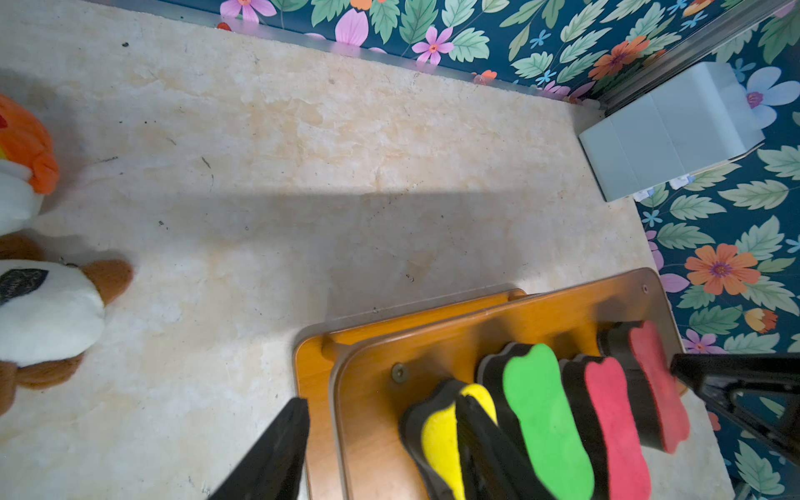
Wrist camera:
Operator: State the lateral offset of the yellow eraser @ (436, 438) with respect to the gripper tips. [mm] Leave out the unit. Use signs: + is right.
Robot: +19
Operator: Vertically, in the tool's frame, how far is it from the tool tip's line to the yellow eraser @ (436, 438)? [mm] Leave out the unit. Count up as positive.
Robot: -21
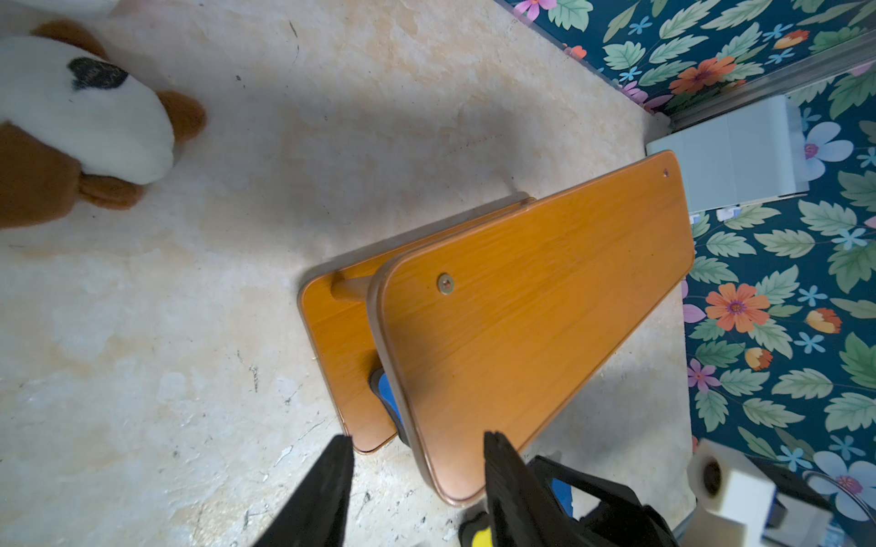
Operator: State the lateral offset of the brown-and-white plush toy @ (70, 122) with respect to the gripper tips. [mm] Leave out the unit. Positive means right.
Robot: -169
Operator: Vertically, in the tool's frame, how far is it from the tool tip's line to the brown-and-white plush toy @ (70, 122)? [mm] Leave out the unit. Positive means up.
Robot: +84
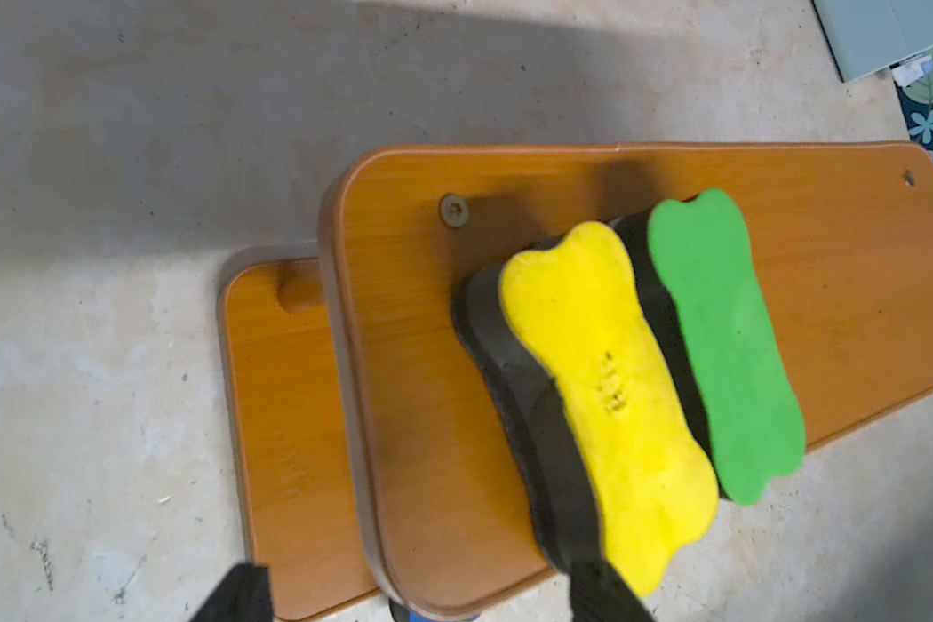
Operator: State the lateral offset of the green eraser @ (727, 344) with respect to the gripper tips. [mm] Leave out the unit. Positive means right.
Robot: +75
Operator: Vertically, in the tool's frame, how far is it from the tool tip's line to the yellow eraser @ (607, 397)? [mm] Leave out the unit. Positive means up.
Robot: +4
